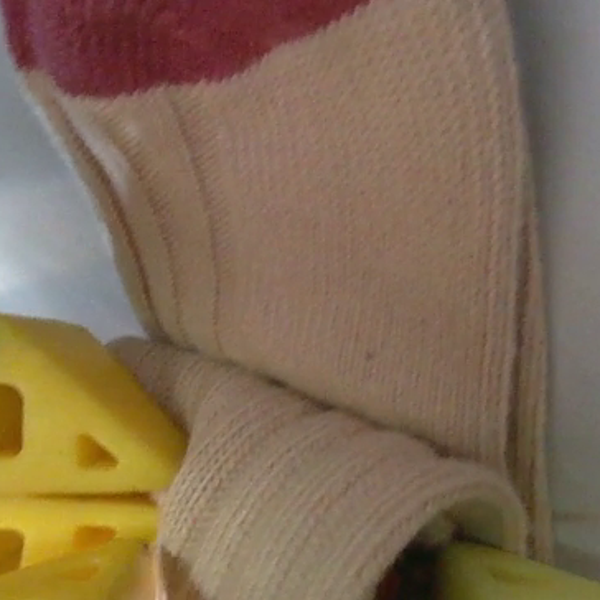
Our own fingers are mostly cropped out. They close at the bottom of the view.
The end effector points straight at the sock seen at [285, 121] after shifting 0.001m left and 0.059m up.
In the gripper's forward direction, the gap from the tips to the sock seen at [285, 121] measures 0.022m.
